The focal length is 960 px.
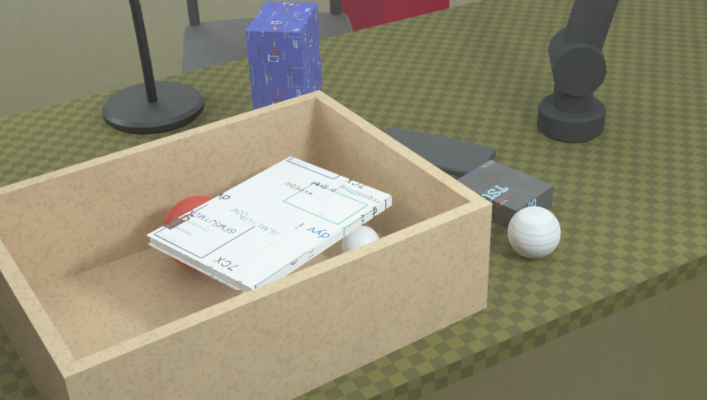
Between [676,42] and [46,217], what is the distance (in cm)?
98.9

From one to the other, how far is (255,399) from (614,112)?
0.698 m

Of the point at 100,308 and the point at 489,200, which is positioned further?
the point at 489,200

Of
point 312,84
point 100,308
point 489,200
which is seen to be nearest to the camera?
point 100,308

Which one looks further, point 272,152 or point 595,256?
point 272,152

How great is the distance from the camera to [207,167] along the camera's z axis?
1.028 metres

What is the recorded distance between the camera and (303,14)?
1.127m

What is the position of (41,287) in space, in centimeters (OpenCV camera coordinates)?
(-31.9, 9.0, 97.7)

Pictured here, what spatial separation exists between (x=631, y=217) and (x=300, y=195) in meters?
0.375

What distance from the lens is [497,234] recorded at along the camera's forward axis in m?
1.038

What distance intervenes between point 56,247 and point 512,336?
463 mm

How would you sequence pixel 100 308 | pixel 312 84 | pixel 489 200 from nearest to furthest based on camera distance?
pixel 100 308 < pixel 489 200 < pixel 312 84

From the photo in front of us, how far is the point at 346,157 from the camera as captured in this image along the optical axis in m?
1.051

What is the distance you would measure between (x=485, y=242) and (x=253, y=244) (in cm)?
21.6

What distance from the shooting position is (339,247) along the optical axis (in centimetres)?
102.2

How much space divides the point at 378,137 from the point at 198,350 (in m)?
0.331

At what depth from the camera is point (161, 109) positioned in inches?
50.59

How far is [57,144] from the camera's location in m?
1.247

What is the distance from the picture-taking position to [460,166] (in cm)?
115.0

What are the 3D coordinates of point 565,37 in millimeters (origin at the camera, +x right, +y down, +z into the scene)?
(259, -198, 1167)

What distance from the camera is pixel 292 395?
32.68 inches

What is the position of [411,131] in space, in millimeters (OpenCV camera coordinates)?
(75, -89, 1230)

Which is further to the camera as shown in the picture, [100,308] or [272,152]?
[272,152]
